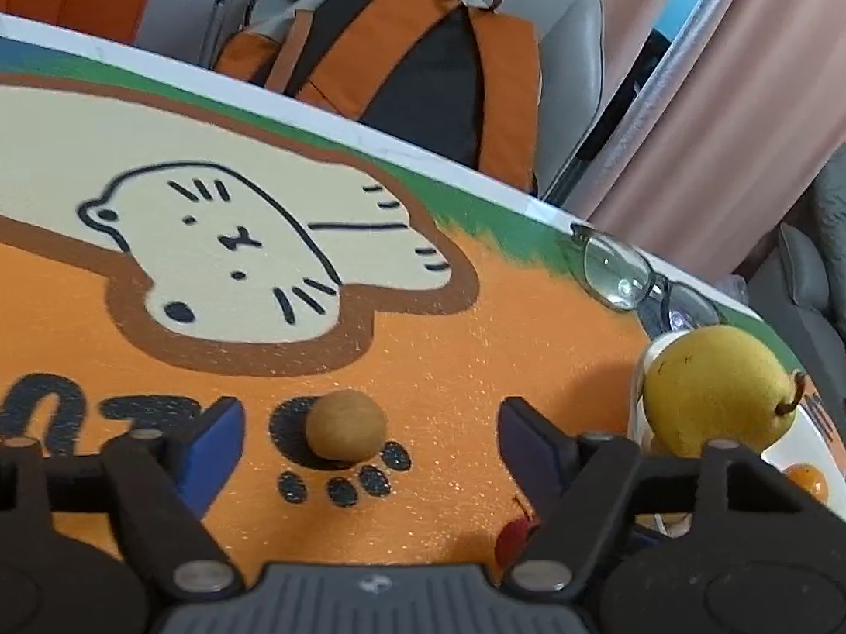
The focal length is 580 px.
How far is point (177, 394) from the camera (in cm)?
19.1
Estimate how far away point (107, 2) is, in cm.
71.1
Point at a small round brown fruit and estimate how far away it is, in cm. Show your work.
Location: (346, 426)
Edges: (305, 426), (386, 426)
Apparent size = 386 − 305 = 81 px
Real size ≈ 2.7 cm
Distance = focal length × real size / apparent size = 580 × 2.7 / 81 = 19.3 cm
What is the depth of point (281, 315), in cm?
23.6
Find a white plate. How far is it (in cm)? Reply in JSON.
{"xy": [802, 444], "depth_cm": 27.2}
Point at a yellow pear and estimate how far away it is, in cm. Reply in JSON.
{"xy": [716, 384], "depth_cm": 19.3}
